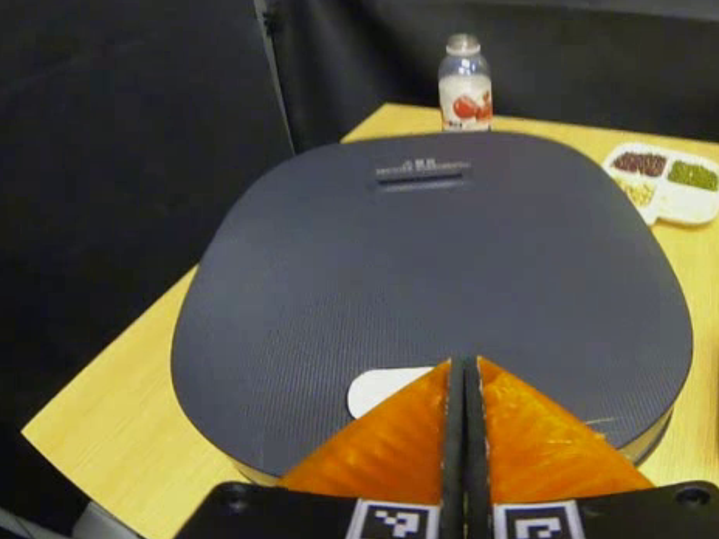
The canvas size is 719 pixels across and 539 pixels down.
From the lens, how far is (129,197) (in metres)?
0.83

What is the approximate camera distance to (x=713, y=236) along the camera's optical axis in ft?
1.34

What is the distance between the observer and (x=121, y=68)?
69.7cm

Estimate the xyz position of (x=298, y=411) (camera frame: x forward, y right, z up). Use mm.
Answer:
(167, -23, -57)

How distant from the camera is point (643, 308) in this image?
0.16 meters

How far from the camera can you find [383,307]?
0.19 meters

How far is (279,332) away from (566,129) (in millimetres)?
598

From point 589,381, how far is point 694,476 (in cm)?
20.0

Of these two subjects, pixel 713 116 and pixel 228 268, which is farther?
pixel 713 116

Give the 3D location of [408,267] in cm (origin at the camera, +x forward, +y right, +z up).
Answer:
(20.4, 2.0, 0.1)

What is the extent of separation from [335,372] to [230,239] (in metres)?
0.10

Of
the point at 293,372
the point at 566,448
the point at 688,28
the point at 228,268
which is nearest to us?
the point at 566,448

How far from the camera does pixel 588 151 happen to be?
574mm

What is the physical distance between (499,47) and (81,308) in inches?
36.10

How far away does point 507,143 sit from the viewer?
252mm

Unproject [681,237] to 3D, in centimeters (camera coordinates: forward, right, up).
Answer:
(41.7, 31.6, 2.2)

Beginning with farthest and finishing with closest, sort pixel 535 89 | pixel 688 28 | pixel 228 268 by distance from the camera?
pixel 535 89 → pixel 688 28 → pixel 228 268

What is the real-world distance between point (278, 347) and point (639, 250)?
15.1cm

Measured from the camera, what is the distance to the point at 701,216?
421 millimetres

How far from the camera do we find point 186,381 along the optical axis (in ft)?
0.60

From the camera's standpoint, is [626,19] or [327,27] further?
[327,27]

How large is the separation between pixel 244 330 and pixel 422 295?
0.07 meters

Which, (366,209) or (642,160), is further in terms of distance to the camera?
(642,160)
